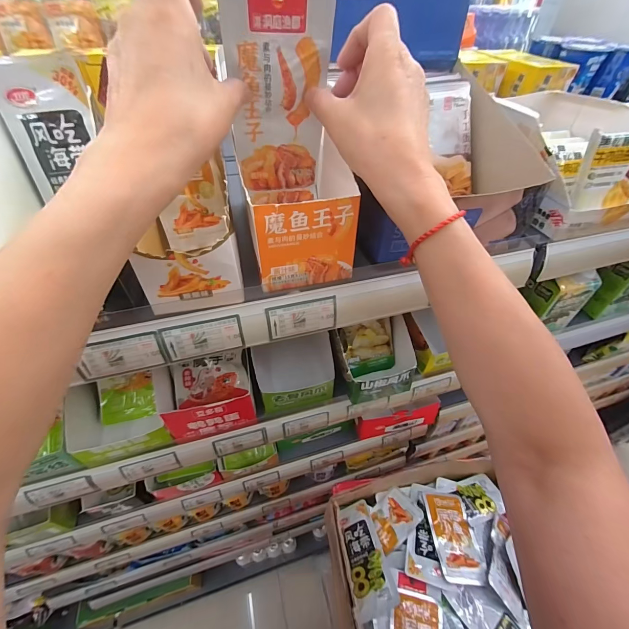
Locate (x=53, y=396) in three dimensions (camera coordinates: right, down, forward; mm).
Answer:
(-134, 42, 160)

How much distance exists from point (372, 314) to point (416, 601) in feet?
1.405

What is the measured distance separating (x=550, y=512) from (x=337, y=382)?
0.249 m

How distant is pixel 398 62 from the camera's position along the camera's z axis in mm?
194

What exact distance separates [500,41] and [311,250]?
200.6 centimetres

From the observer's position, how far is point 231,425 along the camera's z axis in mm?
374

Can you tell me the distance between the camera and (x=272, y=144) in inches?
11.17

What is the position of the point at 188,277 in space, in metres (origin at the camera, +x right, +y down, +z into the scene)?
(-0.094, -0.028, 0.232)

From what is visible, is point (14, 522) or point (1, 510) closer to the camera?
point (1, 510)

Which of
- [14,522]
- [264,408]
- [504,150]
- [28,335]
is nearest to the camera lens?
[28,335]

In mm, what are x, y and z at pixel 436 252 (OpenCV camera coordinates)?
(79, -40, 201)

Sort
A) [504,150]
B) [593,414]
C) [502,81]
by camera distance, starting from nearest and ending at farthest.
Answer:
[593,414], [504,150], [502,81]

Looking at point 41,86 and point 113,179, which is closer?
point 113,179

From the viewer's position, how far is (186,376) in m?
0.387

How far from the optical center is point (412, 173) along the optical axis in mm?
193

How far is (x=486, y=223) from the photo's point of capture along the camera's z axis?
0.913 feet

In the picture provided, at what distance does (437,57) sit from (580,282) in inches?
13.28

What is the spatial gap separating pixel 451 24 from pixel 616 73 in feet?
2.344

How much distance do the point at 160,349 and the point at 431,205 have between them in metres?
0.229

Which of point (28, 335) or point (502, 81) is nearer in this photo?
point (28, 335)

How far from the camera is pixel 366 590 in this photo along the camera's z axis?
1.486ft

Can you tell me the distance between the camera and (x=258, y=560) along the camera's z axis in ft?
3.275

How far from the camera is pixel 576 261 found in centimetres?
35.0
